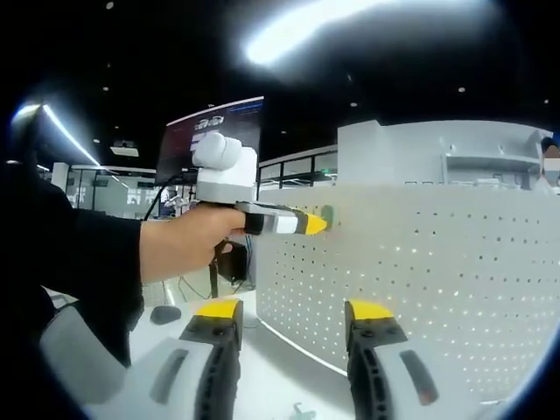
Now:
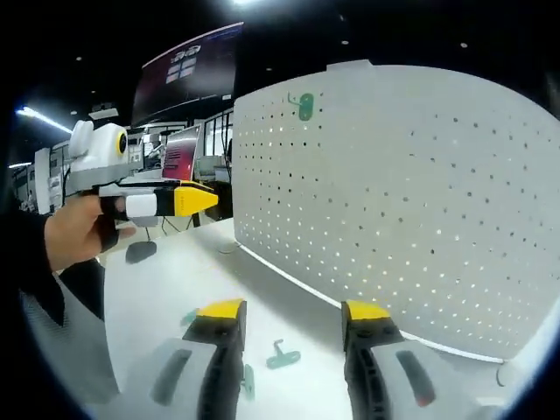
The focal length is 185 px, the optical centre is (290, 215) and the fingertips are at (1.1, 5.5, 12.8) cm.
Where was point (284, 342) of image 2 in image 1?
[302, 404]
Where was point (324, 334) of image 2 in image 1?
[339, 399]
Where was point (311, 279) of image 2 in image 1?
[327, 350]
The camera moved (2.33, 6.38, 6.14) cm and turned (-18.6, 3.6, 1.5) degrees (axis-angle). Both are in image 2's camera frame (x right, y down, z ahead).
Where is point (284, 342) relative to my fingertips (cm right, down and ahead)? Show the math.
In image 1: (302, 404)
Lens distortion: too large to triangulate
Depth by eye ~ 21.7 cm
Right of the camera ~ -0.9 cm
Down from the camera ~ 18.0 cm
From the fingertips = (right, down, depth) - fingertips = (-0.9, 18.0, 21.7) - (1.1, 5.5, 12.8) = (-2.0, 12.5, 8.9) cm
Between the fingers? no
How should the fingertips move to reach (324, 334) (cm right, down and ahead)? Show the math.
In image 1: (339, 399)
Lens distortion: too large to triangulate
Depth by eye ~ 23.0 cm
Right of the camera ~ 4.9 cm
Down from the camera ~ 17.7 cm
From the fingertips = (right, down, depth) - fingertips = (4.9, 17.7, 23.0) - (1.1, 5.5, 12.8) = (3.8, 12.2, 10.2) cm
Between the fingers? no
